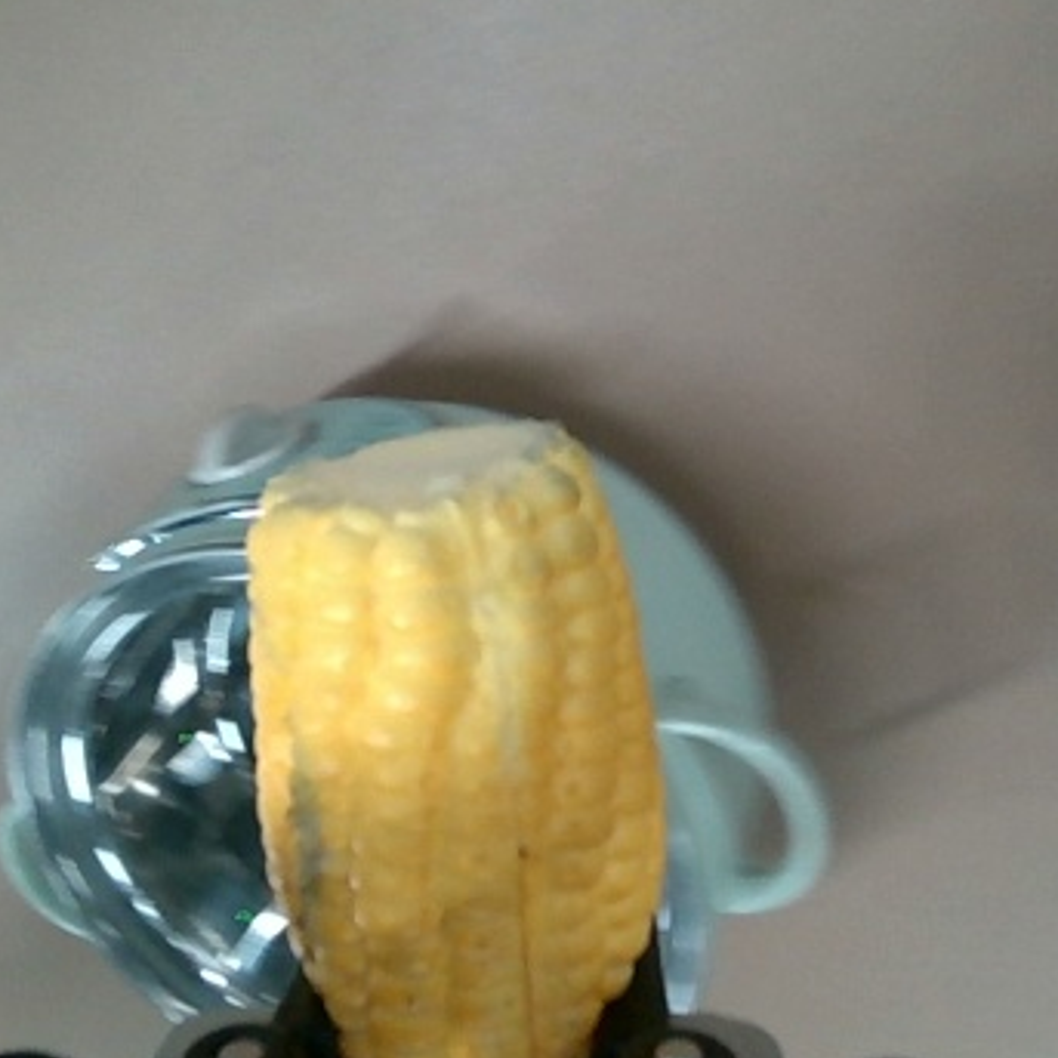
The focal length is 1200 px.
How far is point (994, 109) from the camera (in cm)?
35.0
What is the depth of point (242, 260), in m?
0.441
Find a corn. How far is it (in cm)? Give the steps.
Position in the image: (461, 788)
Edge pixels: (271, 877), (660, 826)
Size in the image = √((660 − 271)² + (877 − 826)²) = 392 px
Physical size ≈ 4.1 cm
Distance = focal length × physical size ÷ size in the image = 1200 × 4.1 ÷ 392 = 12.6 cm
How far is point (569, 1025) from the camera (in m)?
0.124
